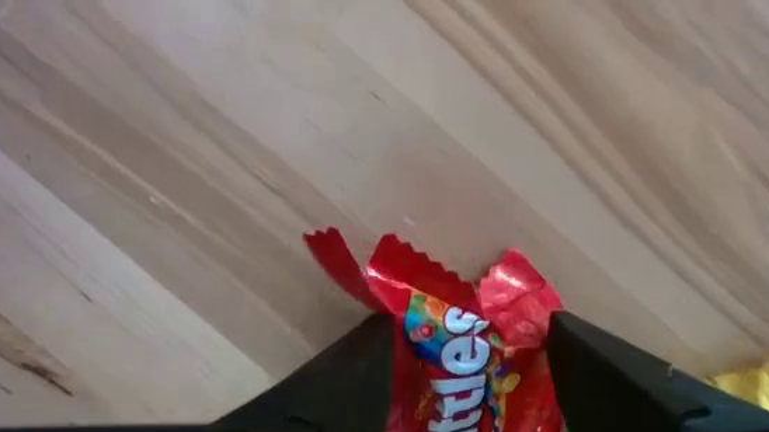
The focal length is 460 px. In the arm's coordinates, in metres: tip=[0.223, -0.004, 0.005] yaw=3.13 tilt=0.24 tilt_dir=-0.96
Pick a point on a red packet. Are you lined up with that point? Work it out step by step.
Red packet: at (453, 378)
Where the gripper would land: (477, 329)
Gap right in the image ≈ -0.004 m
Gap up in the image ≈ -0.007 m
Image right, in the arm's axes = (cos(yaw), sin(yaw)) = (cos(3.13), sin(3.13)) = (-1.000, 0.012)
Image up, in the arm's axes = (-sin(yaw), cos(yaw)) = (-0.012, -1.000)
Move = gap right · image right + gap up · image up = -0.004 · (-1.000, 0.012) + (-0.007) · (-0.012, -1.000) = (0.004, 0.007) m
New position = tip + move = (0.223, -0.004) + (0.004, 0.007) = (0.227, 0.003) m
Distance to move = √(0.004² + 0.007²) = 0.008 m
Lined up (within 0.02 m)? 0.008 < 0.02, so yes
